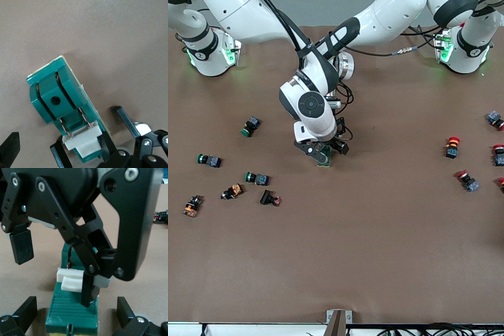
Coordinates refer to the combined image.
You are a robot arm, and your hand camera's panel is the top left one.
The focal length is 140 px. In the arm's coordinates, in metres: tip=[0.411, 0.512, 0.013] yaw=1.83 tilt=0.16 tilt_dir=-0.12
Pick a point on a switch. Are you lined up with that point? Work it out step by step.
Switch: pixel (57, 94)
Where the gripper would land: (60, 127)
Error right in the picture: about 0.004 m
Error up in the picture: about 0.062 m
Picture right, in the arm's axes = (cos(yaw), sin(yaw)) = (cos(1.83), sin(1.83)) = (-0.256, 0.967)
Picture up, in the arm's axes = (-sin(yaw), cos(yaw)) = (-0.967, -0.256)
Move = error right * picture right + error up * picture up = 0.004 * (-0.256, 0.967) + 0.062 * (-0.967, -0.256) = (-0.061, -0.012) m
Target = tip + move = (0.411, 0.512) + (-0.061, -0.012) = (0.350, 0.500) m
Length of the move = sqrt((-0.061)^2 + (-0.012)^2) = 0.062 m
Lined up (within 0.02 m)? 0.062 >= 0.02, so no
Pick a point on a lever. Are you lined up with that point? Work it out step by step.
Lever: pixel (83, 141)
Where the gripper would land: (60, 127)
Error right in the picture: about 0.027 m
Error up in the picture: about 0.012 m, after correcting for the viewing angle (in raw pixels, the point is below the landing spot)
Picture right, in the arm's axes = (cos(yaw), sin(yaw)) = (cos(1.83), sin(1.83)) = (-0.256, 0.967)
Picture up, in the arm's axes = (-sin(yaw), cos(yaw)) = (-0.967, -0.256)
Move = error right * picture right + error up * picture up = 0.027 * (-0.256, 0.967) + 0.012 * (-0.967, -0.256) = (-0.019, 0.023) m
Target = tip + move = (0.411, 0.512) + (-0.019, 0.023) = (0.392, 0.535) m
Length of the move = sqrt((-0.019)^2 + 0.023^2) = 0.030 m
Lined up (within 0.02 m)? 0.030 >= 0.02, so no
